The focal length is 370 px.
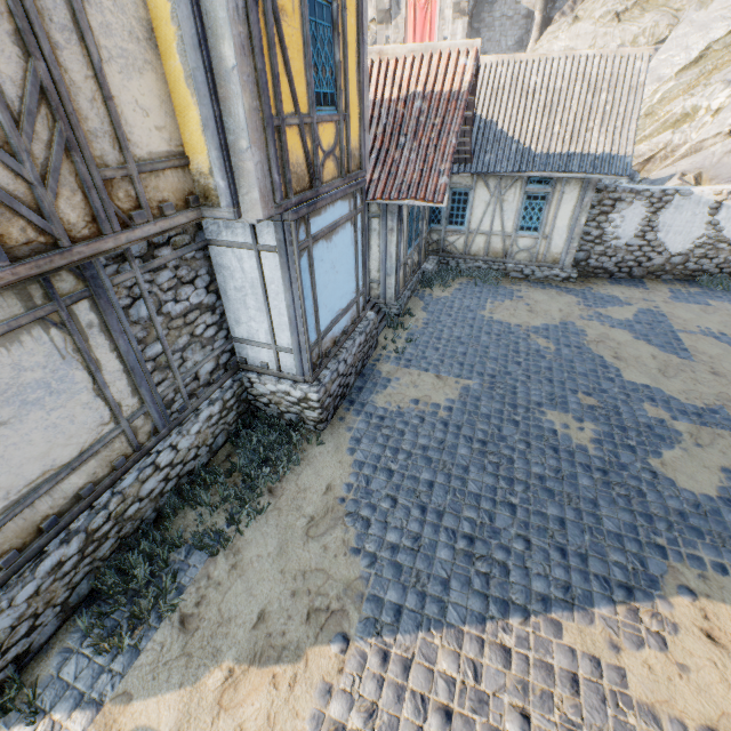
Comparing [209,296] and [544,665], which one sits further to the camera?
[209,296]

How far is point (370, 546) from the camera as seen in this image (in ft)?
17.3

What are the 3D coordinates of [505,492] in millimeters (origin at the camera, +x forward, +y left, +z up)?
(5961, -2282, -2077)

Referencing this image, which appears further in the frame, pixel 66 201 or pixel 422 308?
pixel 422 308

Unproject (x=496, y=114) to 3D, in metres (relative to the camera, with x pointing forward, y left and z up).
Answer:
(11.84, -4.24, 8.12)

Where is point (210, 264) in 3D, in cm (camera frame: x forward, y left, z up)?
(598, 253, 165)

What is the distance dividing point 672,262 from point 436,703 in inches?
595

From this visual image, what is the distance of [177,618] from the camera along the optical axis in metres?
4.55

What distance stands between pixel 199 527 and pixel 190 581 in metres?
0.77

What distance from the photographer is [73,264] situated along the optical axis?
140 inches

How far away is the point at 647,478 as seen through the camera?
616 cm

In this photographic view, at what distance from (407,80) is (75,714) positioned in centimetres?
1247

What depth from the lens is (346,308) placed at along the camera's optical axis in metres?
7.71

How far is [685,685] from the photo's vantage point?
3.96 metres

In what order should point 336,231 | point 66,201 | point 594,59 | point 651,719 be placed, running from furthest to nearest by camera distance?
point 594,59 > point 336,231 > point 651,719 > point 66,201

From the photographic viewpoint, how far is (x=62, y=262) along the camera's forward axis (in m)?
3.37

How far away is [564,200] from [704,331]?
5530mm

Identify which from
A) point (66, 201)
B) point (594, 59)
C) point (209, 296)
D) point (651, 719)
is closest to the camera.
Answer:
point (66, 201)

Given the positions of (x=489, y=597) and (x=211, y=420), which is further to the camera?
(x=211, y=420)

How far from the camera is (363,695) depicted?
3.94m

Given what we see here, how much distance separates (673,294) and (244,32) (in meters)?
14.1

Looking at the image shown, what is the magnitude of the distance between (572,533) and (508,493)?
0.99m

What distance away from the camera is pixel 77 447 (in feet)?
14.7
